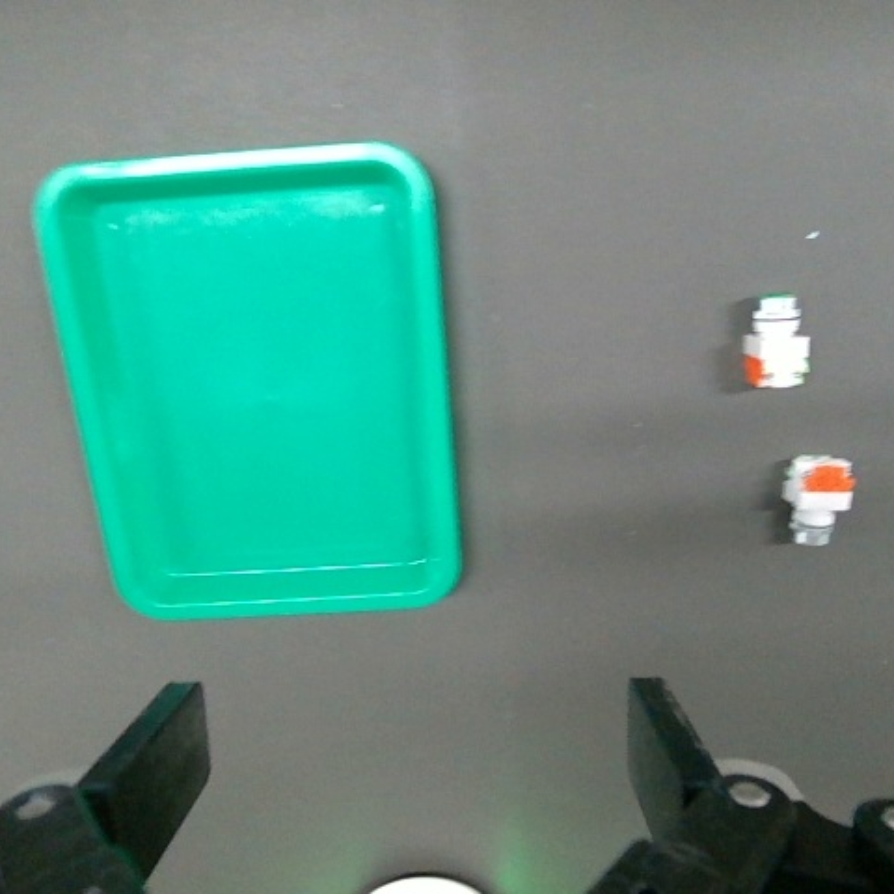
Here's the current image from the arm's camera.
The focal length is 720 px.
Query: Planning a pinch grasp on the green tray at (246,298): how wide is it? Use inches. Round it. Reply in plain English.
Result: The real-world width of the green tray at (246,298) is close to 10 inches.
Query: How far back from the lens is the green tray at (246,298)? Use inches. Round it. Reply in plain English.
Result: The distance between the camera and the green tray at (246,298) comes out to 20 inches.
